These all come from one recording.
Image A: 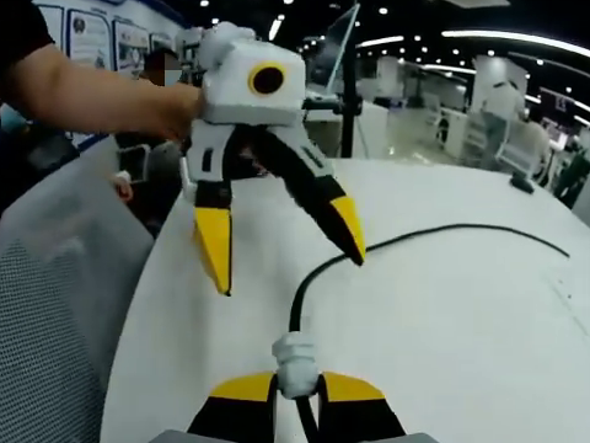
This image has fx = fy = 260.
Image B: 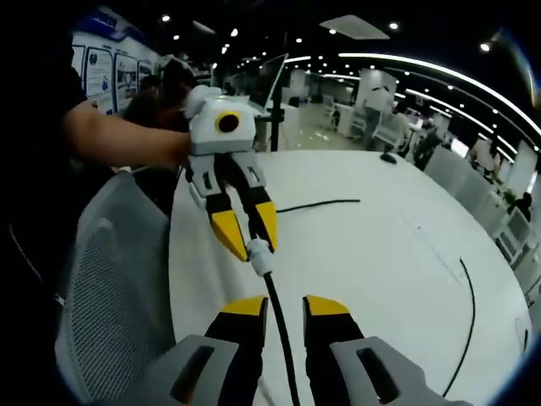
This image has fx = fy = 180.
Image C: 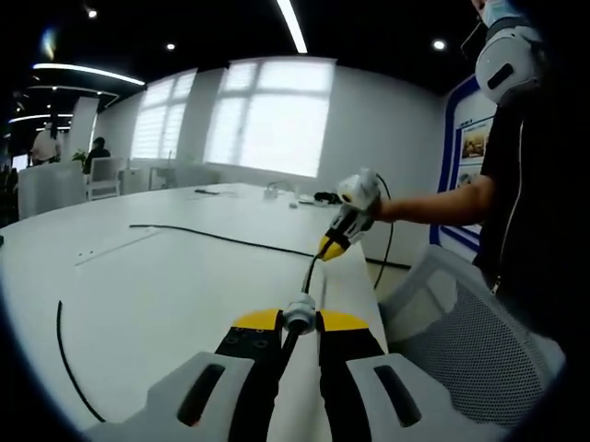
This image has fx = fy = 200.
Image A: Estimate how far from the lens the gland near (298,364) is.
103 mm
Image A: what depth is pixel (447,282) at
271 mm
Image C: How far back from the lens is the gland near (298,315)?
113 mm
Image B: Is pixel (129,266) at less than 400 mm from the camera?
Yes
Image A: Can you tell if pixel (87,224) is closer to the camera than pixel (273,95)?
No
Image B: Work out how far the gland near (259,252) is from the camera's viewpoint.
147 mm
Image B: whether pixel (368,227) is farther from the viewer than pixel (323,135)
No
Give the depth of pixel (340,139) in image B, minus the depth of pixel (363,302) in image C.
3056 mm
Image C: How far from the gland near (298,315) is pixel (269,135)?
2625 mm
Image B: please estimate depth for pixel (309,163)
620 mm
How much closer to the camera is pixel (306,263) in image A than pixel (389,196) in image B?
208 mm
